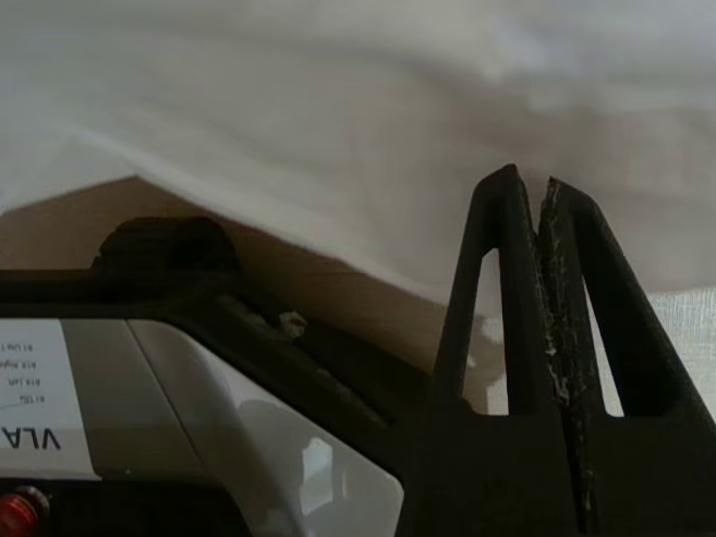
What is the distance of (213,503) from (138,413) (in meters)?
0.066

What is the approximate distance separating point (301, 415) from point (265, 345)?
44 mm

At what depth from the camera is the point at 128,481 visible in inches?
17.08

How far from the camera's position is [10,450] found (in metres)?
0.447

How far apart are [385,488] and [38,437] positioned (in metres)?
0.197

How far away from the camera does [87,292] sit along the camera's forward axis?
42.8 centimetres

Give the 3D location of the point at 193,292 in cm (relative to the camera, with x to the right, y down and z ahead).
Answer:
(-8.9, 1.3, 41.6)

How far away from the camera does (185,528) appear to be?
0.435 metres

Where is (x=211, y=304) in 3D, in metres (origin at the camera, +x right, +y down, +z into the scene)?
(-0.079, 0.019, 0.415)

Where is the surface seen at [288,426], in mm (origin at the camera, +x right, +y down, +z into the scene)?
(-36, 85, 398)

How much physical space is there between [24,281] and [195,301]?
11.2 cm

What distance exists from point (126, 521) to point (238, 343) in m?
0.133

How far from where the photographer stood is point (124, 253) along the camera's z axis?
1.549ft

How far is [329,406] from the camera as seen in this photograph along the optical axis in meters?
0.403

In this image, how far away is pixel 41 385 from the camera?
426 mm

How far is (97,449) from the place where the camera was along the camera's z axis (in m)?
0.431

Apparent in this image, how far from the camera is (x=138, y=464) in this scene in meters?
0.427

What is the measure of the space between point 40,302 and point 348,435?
185 mm
